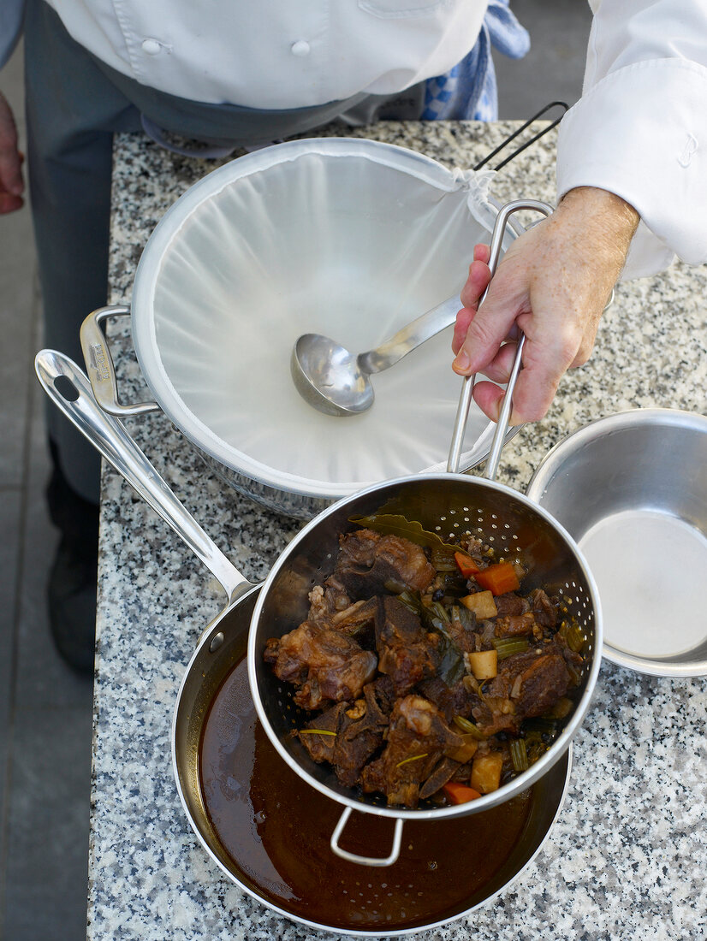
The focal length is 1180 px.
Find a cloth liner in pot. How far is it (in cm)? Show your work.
Position in the image: (293, 285)
Edge pixels: (236, 486), (377, 144)
Apparent size = sqrt((377 - 236)^2 + (486 - 144)^2) = 370 px
True size ≈ 30.0 cm
Distance from the camera = focal length * true size / apparent size = 1180 * 30.0 / 370 = 95.7 cm
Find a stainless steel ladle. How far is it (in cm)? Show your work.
Position in the image: (352, 370)
Edge pixels: (300, 392), (460, 309)
Apparent size = sqrt((460 - 300)^2 + (392 - 309)^2) = 180 px
True size ≈ 14.4 cm
Distance from the camera = focal length * true size / apparent size = 1180 * 14.4 / 180 = 94.4 cm
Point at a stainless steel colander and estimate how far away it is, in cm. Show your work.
Position in the image: (450, 520)
Edge pixels: (332, 845), (549, 210)
Apparent size = sqrt((549 - 332)^2 + (845 - 210)^2) = 671 px
True size ≈ 44.1 cm
Distance from the camera = focal length * true size / apparent size = 1180 * 44.1 / 671 = 77.6 cm
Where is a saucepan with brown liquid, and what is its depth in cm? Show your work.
Position in the image: (257, 774)
Edge pixels: (50, 351), (441, 920)
Apparent size = sqrt((441 - 50)^2 + (920 - 351)^2) = 690 px
True size ≈ 47.4 cm
Distance from the camera = focal length * true size / apparent size = 1180 * 47.4 / 690 = 81.1 cm
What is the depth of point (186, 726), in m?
0.816
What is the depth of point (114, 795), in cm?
85.5
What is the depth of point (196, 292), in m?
0.943
